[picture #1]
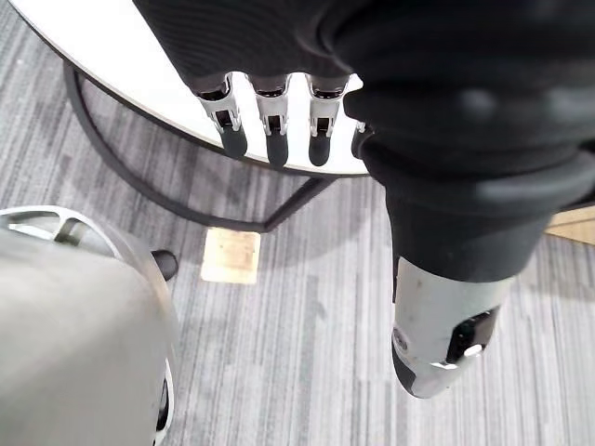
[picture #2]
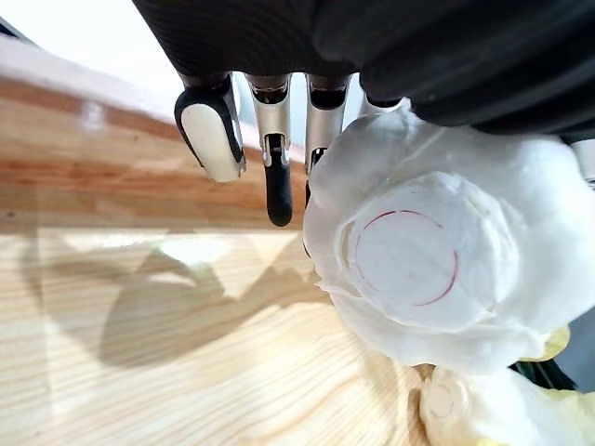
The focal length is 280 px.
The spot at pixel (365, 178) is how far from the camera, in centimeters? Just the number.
8.0
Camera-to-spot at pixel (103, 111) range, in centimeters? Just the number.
11.7
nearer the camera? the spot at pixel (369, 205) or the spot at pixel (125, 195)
spot at pixel (369, 205)
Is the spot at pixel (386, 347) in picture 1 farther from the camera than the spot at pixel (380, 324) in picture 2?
yes
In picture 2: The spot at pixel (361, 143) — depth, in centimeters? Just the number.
7.9
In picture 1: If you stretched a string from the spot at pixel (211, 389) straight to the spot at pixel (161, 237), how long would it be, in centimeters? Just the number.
31.6
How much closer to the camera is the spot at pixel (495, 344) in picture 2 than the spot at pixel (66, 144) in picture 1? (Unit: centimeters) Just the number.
46.6
